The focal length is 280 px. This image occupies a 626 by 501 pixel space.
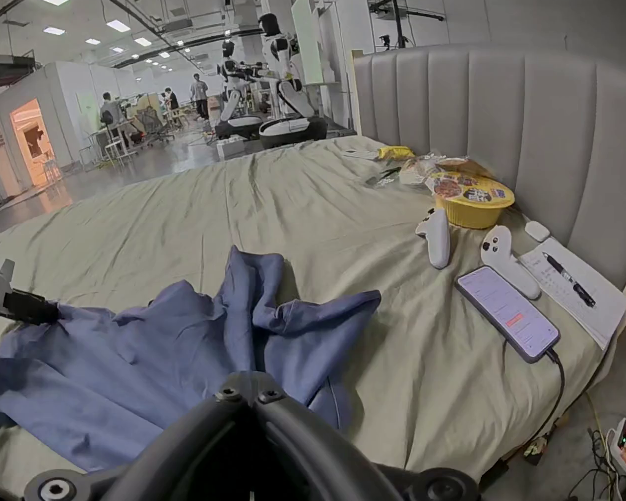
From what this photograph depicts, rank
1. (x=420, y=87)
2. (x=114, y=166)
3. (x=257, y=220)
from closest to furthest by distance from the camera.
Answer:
(x=257, y=220), (x=420, y=87), (x=114, y=166)

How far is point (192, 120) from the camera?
5.832 metres

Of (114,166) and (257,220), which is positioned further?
(114,166)

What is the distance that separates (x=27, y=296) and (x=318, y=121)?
2.965 metres

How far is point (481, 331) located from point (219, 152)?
11.341ft

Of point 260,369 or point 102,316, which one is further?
point 102,316

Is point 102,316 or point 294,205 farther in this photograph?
point 294,205

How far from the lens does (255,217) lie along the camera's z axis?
0.583 metres

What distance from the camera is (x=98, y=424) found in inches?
7.47

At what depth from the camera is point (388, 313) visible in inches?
13.38

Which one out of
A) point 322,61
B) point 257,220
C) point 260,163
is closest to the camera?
point 257,220

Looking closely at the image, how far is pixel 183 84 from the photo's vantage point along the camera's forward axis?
5.765 meters

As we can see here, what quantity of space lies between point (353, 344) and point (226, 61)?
4.195m

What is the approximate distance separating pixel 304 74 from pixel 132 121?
4.078 meters

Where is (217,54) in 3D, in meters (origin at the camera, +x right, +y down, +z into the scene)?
(-2.180, -5.084, 5.811)

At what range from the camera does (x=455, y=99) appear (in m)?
0.599

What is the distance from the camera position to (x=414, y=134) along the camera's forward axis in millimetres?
815

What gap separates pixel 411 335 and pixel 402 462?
0.147m

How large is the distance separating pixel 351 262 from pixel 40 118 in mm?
8276

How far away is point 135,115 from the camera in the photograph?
4872 mm

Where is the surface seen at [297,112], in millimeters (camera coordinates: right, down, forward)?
(-113, -1508, 2855)

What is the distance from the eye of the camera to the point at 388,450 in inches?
7.92

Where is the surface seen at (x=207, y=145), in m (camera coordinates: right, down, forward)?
(-1.707, -1.779, 4.252)
